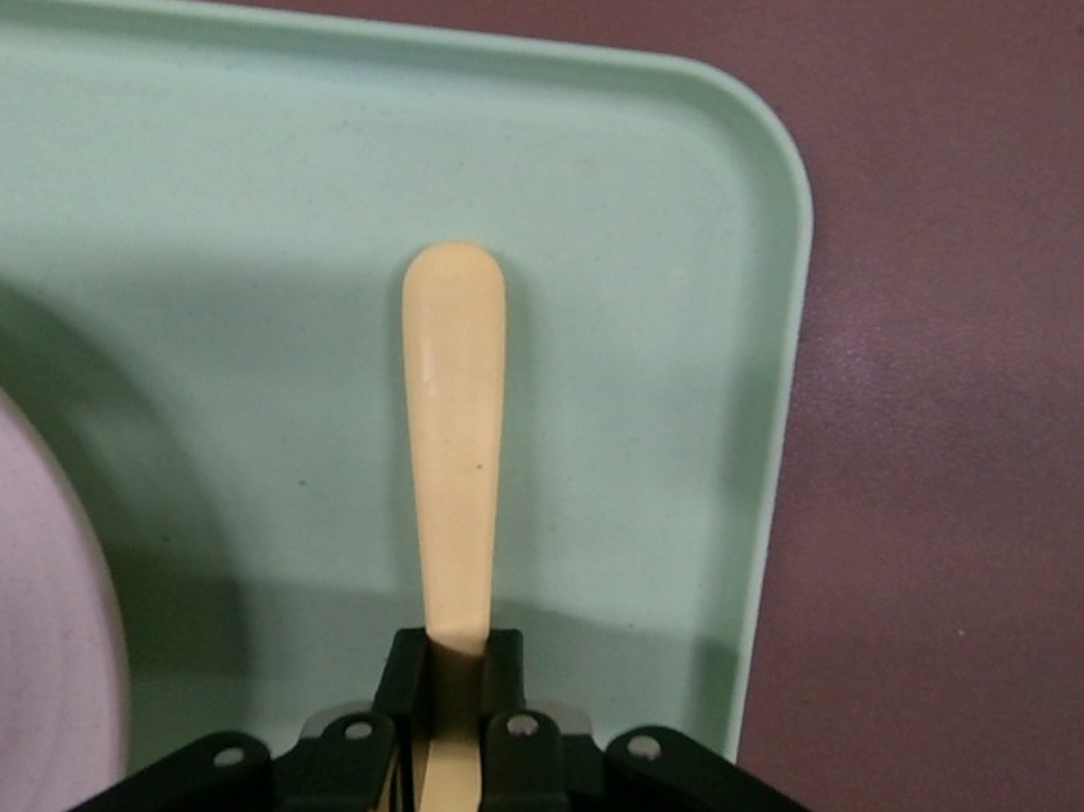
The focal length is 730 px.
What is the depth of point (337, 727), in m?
0.118
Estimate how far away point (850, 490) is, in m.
0.168
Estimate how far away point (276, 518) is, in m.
0.164
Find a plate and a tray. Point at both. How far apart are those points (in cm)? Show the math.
Plate: pixel (8, 627), depth ≈ 16.3 cm
Tray: pixel (169, 203), depth ≈ 15.8 cm
Offset across the image ≈ 10.2 cm
Depth offset = 16.3 − 15.8 = 0.5 cm
Distance = √(offset across the image² + depth offset²) = √(10.2² + 0.5²) = 10.2 cm
